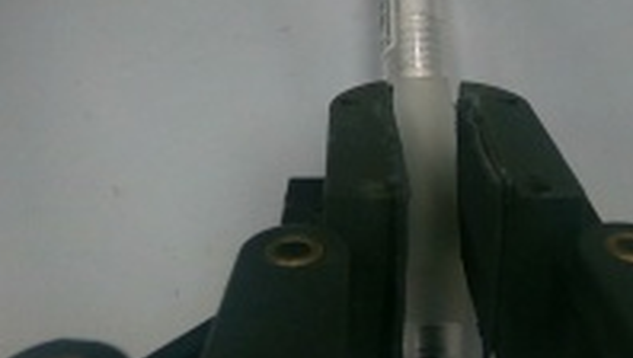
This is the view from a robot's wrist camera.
Prompt: Let me know the depth of the spot at pixel (401, 1).
Response: Roughly 11.0 cm from the viewpoint.

Prompt: For my depth test, please say which of the spot at pixel (234, 103) and the spot at pixel (493, 164) is the farther object.
Response: The spot at pixel (234, 103) is more distant.

Prompt: What's the z-distance of the spot at pixel (330, 14) from the camera?
Response: 13.1 cm.

Prompt: How much distance lies between the spot at pixel (330, 14) and the spot at pixel (234, 103), point to point?
Response: It's about 2.6 cm.

